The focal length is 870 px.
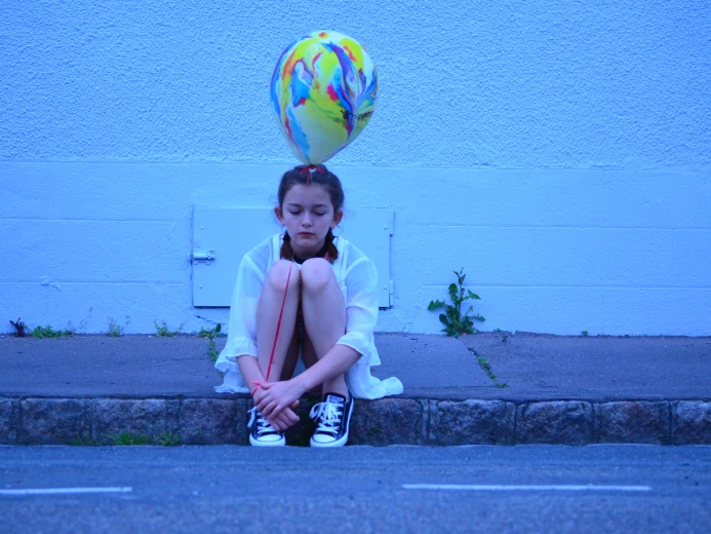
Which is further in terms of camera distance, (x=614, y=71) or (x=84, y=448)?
(x=614, y=71)

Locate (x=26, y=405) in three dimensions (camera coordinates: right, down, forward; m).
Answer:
(-1.49, 0.62, 3.88)

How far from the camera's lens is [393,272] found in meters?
5.83

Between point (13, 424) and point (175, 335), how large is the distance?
1924 mm

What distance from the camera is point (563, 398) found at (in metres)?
4.00

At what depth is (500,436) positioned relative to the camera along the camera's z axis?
3975 millimetres

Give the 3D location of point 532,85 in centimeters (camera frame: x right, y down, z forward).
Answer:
(119, -122, 583)

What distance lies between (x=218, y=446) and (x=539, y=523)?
1.71 m

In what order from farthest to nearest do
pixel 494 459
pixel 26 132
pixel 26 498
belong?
pixel 26 132 → pixel 494 459 → pixel 26 498

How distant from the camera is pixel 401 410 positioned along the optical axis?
396 cm

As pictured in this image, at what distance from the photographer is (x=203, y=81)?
18.8 feet

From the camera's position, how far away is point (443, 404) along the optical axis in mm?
3965

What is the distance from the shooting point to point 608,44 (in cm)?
584

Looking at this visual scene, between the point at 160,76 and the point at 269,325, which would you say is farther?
the point at 160,76

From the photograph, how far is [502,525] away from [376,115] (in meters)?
3.69

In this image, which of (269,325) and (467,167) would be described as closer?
(269,325)

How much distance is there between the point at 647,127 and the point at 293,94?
3.18 meters

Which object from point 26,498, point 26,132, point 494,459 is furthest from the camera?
point 26,132

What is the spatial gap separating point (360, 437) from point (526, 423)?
759mm

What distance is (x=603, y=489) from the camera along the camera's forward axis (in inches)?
119

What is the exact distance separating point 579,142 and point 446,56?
3.49 ft

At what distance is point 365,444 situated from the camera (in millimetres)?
3974

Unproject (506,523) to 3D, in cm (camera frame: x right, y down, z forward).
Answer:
(46, 77, 263)
